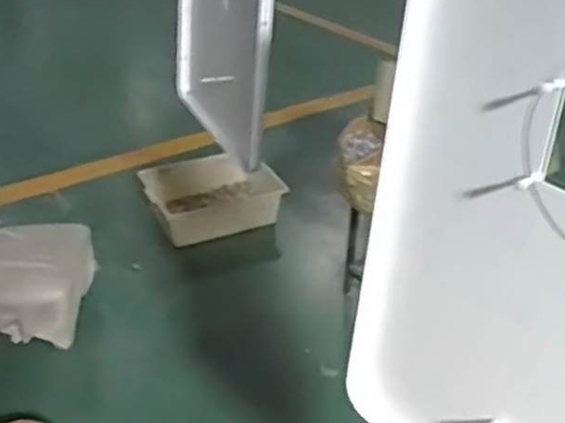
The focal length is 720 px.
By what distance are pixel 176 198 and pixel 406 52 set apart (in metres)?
1.655

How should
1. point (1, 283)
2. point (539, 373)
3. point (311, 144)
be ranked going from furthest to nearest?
point (311, 144), point (1, 283), point (539, 373)

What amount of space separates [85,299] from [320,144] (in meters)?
1.053

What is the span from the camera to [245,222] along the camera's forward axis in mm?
2078

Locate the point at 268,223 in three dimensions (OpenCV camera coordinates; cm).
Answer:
(-4.0, 3.2, 209.7)

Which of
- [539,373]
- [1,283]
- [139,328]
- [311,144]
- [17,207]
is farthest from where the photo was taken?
[311,144]

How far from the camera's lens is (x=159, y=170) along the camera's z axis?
2165 mm

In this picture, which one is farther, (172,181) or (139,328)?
(172,181)

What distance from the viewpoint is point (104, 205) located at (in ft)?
6.942

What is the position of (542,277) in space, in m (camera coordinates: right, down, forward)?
(0.210, 0.053, 0.579)

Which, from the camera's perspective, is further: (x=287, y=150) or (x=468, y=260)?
(x=287, y=150)

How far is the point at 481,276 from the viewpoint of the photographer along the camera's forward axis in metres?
0.598

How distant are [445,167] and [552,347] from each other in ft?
0.555

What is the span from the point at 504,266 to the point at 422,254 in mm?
67

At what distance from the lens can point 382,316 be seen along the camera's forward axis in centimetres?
62.3

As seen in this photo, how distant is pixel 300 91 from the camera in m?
2.420

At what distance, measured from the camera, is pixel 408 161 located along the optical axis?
1.878 feet

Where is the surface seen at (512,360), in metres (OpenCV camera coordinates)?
(0.190, 0.122, 0.600)

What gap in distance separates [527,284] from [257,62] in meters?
0.524

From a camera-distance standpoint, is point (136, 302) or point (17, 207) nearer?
point (136, 302)

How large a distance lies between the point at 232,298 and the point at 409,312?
4.047 feet

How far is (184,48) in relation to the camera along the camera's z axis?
129.5 centimetres

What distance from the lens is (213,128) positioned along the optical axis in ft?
4.120
